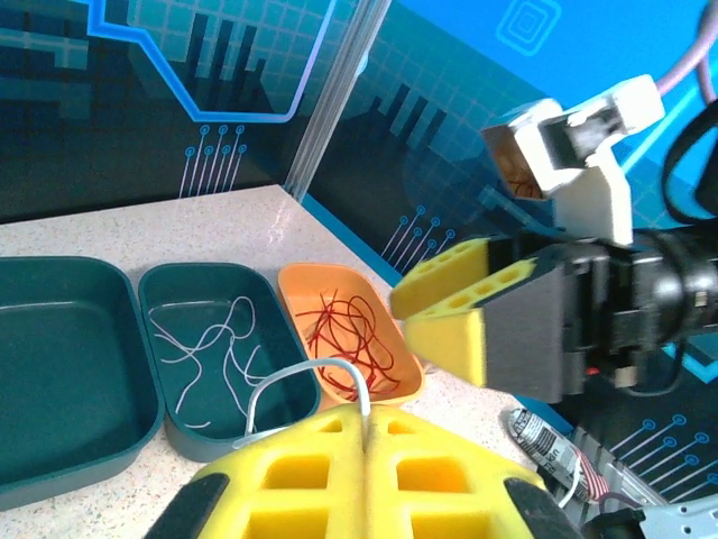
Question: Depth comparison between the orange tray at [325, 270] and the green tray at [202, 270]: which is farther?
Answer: The orange tray

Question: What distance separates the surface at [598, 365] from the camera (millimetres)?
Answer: 192 mm

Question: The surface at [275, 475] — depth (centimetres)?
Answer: 7.0 cm

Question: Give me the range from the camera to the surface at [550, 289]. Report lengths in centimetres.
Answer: 17.3 cm

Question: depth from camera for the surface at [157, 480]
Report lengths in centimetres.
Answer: 41.0 cm

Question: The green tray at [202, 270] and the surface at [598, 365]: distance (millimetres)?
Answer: 481 mm

